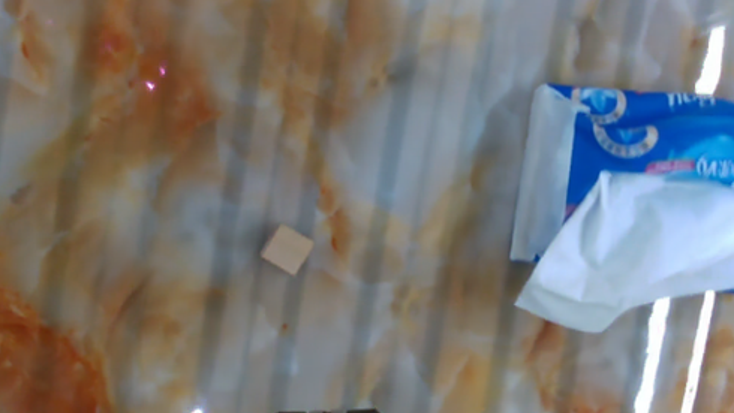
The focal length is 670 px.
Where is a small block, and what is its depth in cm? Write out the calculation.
Location: (288, 247)
Edges: (270, 239), (304, 259)
Apparent span = √((304 - 270)² + (259 - 239)²) = 39 px
True span ≈ 2.0 cm
Distance from the camera = focal length · true span / apparent span = 670 · 2.0 / 39 = 34.4 cm
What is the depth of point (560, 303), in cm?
33.6
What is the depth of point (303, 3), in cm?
35.0
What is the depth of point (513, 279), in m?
0.376
